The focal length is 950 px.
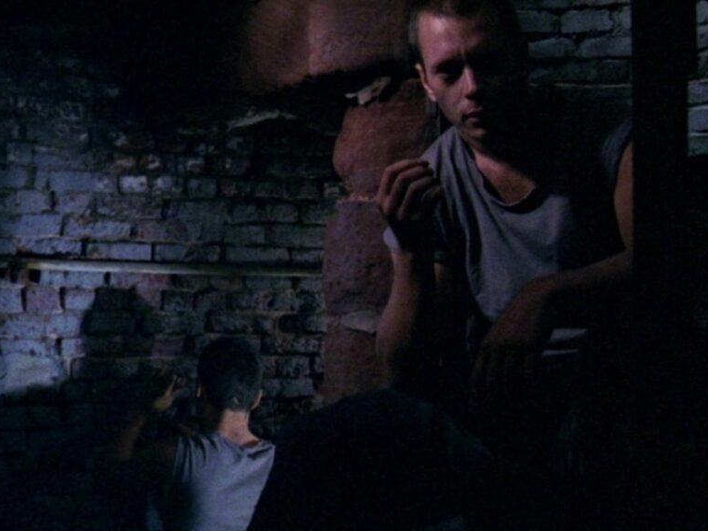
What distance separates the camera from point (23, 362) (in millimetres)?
3648

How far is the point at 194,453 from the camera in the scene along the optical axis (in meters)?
2.98

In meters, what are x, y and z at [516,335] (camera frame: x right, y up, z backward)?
(0.35, -0.15, -2.01)

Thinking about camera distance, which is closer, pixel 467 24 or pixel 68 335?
pixel 467 24

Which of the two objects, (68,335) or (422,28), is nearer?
(422,28)

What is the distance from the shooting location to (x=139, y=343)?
378 centimetres

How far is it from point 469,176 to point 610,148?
0.35m

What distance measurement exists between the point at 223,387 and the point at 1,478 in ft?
3.68

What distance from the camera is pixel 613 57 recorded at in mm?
3069

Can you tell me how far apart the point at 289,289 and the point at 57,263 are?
35.9 inches

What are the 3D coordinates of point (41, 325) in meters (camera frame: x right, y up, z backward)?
(-1.20, -0.23, -3.67)

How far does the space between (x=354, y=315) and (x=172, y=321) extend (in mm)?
1325

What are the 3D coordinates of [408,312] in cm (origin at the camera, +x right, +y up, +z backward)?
(13, -11, -232)

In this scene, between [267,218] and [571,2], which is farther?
[267,218]

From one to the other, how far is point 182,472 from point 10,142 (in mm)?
1540

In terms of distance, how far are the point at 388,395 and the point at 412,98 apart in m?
1.11

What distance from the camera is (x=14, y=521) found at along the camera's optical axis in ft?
11.9

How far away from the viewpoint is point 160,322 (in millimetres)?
3794

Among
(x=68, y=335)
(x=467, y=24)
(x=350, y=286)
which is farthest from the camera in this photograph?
(x=68, y=335)

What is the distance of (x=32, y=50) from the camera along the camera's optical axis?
3.68 m

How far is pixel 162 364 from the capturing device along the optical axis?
3.79 metres

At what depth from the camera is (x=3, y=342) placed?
143 inches

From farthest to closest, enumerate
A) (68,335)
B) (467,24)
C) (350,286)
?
(68,335)
(350,286)
(467,24)
